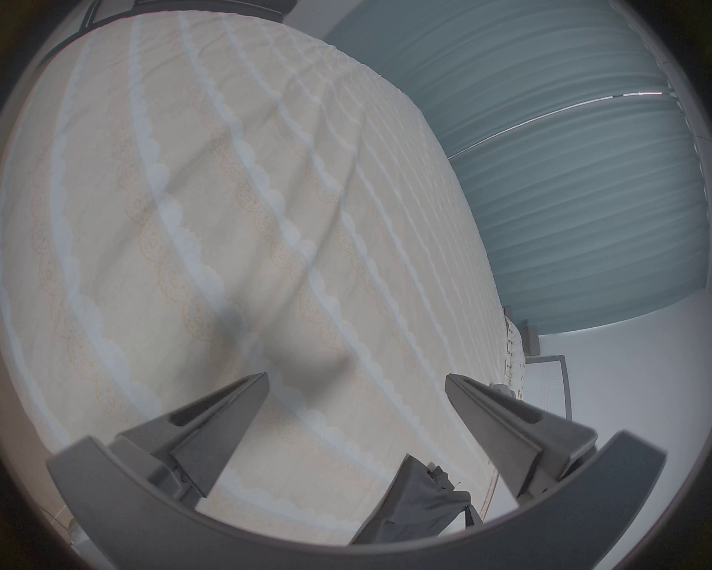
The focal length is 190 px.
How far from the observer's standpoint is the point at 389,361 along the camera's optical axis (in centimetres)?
21.1

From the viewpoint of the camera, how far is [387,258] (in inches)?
9.64

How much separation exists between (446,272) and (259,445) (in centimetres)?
41.9

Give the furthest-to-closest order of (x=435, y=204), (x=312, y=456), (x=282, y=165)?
(x=435, y=204) → (x=282, y=165) → (x=312, y=456)

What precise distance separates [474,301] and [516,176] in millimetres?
1142

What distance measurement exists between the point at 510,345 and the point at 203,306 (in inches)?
59.11

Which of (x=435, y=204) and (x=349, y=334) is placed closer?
(x=349, y=334)

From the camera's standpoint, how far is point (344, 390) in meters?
0.161

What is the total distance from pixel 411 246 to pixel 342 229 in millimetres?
146

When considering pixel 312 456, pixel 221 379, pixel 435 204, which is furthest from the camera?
pixel 435 204

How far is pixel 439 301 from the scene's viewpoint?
1.106 ft

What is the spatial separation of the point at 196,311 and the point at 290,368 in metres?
0.075

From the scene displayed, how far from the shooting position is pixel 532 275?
3.892 feet

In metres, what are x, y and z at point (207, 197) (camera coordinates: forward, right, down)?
(0.109, -0.106, -0.062)

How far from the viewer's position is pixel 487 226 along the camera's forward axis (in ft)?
4.073

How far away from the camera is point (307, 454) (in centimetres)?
12.1

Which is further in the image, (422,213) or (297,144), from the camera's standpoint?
(422,213)

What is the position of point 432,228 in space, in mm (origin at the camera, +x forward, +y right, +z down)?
(392, 167, -124)

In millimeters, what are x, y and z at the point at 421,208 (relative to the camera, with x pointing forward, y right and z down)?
(369, 135, -158)

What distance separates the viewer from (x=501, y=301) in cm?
144.4

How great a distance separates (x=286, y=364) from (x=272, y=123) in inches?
9.06

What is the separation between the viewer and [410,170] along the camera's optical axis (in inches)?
15.21
